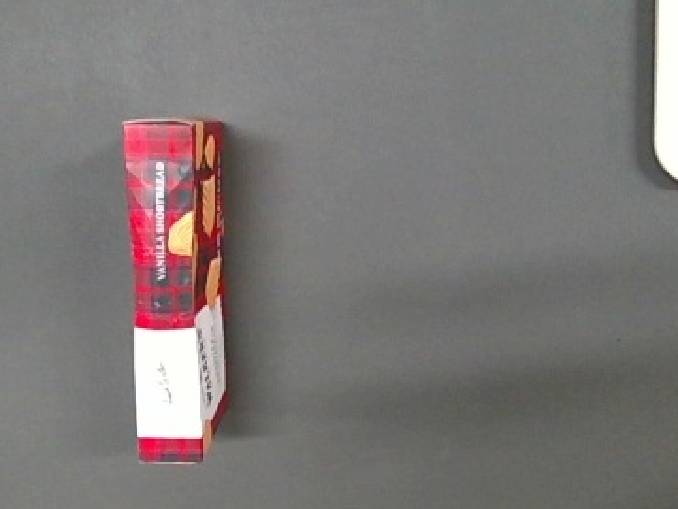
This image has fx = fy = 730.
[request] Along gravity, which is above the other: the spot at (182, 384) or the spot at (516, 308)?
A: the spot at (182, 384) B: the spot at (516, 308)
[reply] A
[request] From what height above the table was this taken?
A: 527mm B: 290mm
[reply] A
